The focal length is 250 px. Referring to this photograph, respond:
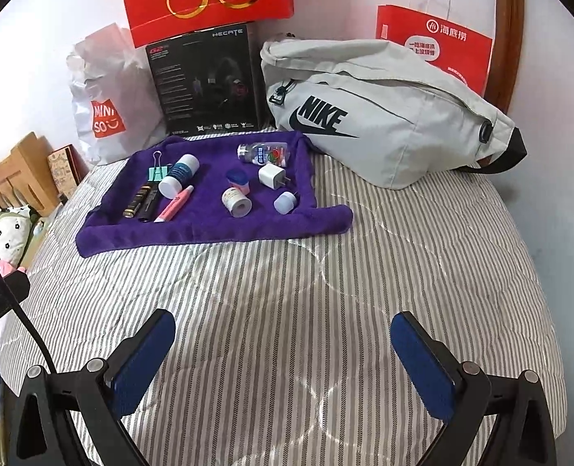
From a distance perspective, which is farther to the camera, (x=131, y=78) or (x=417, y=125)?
(x=131, y=78)

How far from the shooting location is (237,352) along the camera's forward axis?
8.61 inches

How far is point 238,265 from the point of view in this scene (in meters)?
0.287

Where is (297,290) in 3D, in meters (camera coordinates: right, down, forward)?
(0.012, 0.060, 0.262)

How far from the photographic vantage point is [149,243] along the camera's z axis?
1.004ft

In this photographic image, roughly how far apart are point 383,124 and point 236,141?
24.8 centimetres

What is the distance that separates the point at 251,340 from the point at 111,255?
24.6cm

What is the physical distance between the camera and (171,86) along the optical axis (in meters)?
0.412

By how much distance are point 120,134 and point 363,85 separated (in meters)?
0.466

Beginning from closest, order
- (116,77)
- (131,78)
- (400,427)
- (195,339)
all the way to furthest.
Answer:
1. (400,427)
2. (195,339)
3. (116,77)
4. (131,78)

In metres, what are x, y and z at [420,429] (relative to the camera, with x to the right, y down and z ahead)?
(0.123, 0.178, 0.154)

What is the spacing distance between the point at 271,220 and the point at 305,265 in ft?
0.208

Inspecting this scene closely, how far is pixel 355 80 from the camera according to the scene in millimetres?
315

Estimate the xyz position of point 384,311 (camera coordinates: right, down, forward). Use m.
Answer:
(0.101, 0.080, 0.239)

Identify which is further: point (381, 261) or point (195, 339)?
point (381, 261)

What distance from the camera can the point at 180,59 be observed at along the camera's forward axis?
36.8 cm

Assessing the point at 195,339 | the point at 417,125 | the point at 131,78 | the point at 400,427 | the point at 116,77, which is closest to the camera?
the point at 400,427

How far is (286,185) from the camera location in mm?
364

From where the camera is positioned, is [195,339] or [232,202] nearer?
[195,339]

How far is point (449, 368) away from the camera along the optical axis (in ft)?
0.205

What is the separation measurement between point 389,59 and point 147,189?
1.423 ft

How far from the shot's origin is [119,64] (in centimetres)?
32.3

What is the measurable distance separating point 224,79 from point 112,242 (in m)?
0.350
